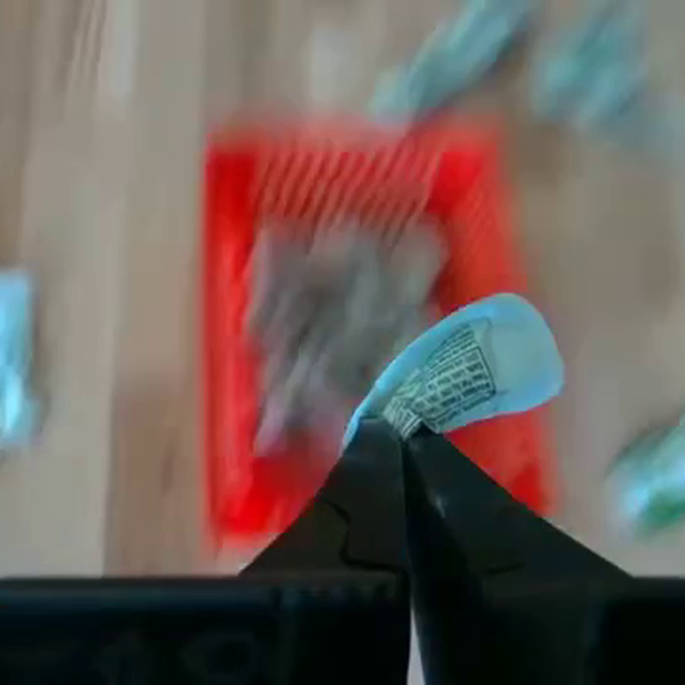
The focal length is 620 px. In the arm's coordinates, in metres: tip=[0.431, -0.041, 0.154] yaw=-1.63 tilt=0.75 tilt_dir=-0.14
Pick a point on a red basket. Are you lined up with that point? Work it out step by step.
Red basket: at (309, 174)
Where the gripper would land if lowered vertically: (346, 538)
Gap right in the picture ≈ -0.019 m
Gap up in the picture ≈ 0.138 m
Picture right, in the arm's axes = (cos(yaw), sin(yaw)) = (cos(-1.63), sin(-1.63)) = (-0.059, -0.998)
Picture up, in the arm's axes = (-sin(yaw), cos(yaw)) = (0.998, -0.059)
Move = gap right · picture right + gap up · picture up = -0.019 · (-0.059, -0.998) + 0.138 · (0.998, -0.059) = (0.139, 0.011) m
Target = tip + move = (0.431, -0.041) + (0.139, 0.011) = (0.570, -0.030) m
Length of the move = √(0.139² + 0.011²) = 0.139 m
Lined up (within 0.02 m)? 0.139 ≥ 0.02, so no
